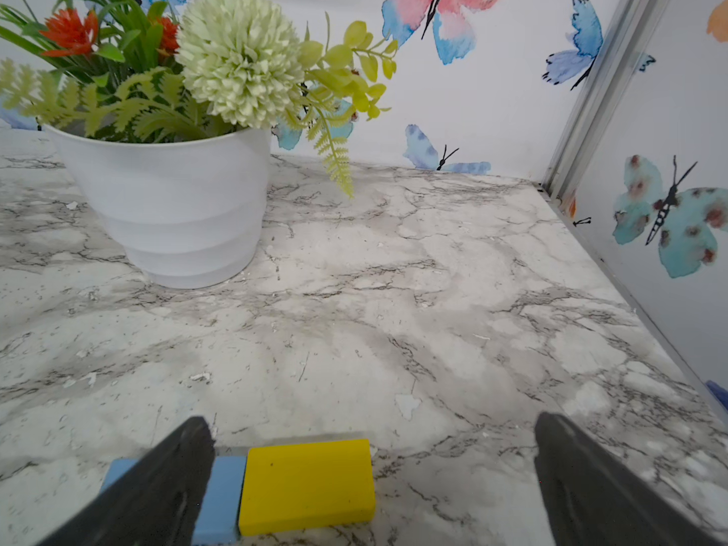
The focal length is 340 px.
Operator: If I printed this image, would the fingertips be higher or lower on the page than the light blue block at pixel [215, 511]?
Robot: higher
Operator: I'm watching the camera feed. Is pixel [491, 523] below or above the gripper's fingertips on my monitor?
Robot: below
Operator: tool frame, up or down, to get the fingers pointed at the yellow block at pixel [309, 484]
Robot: down
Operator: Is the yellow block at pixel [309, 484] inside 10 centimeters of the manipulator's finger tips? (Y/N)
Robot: Y
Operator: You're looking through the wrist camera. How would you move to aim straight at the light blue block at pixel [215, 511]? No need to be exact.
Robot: 7 centimeters to the left, then 7 centimeters down
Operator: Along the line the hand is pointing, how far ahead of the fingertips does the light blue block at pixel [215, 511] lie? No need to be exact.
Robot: 2 centimeters
